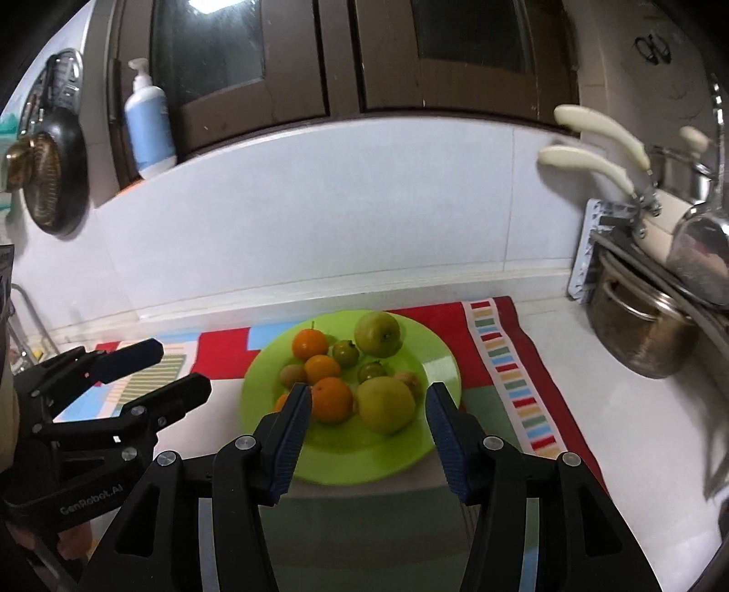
What's the z-distance of pixel x=324, y=361 from the camera? Answer in mm. Answer: About 271 millimeters
What's the z-distance of pixel x=285, y=286 from the camera? Answer in mm. Answer: About 355 millimeters
What's the z-distance of pixel x=460, y=217 from the camera? Answer in mm. Answer: About 316 millimeters
What's the z-distance of pixel x=166, y=479 from the camera? Answer in mm. Answer: About 52 millimeters
What's the z-distance of pixel x=354, y=177 from the camera? Answer in mm. Answer: About 282 millimeters
